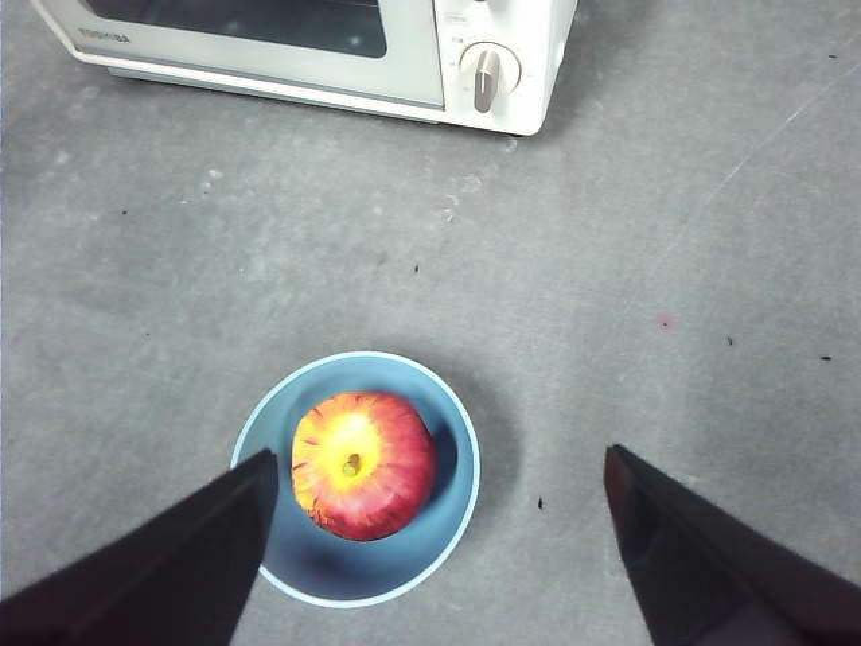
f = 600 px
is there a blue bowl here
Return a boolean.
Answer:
True
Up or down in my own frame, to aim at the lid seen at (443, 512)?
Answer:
Not found
